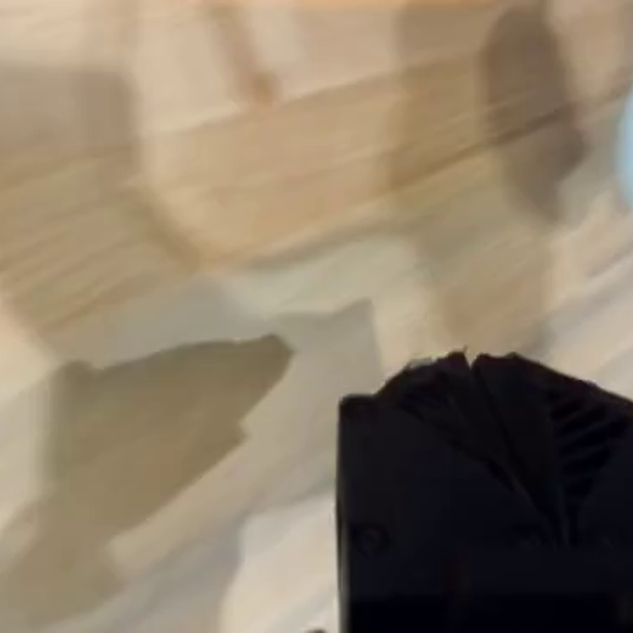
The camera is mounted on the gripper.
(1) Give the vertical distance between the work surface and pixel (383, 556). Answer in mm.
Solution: 135
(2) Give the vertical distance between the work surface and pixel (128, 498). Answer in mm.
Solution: 0
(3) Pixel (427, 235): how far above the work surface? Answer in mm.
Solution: 0
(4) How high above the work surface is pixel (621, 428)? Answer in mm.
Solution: 138
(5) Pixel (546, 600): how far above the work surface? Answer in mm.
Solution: 158
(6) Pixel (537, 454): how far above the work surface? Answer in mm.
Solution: 133
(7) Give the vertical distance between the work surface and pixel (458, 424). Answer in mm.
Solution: 118
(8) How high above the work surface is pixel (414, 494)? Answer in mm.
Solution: 128
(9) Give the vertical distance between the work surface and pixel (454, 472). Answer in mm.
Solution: 128
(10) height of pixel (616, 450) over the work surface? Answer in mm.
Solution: 141
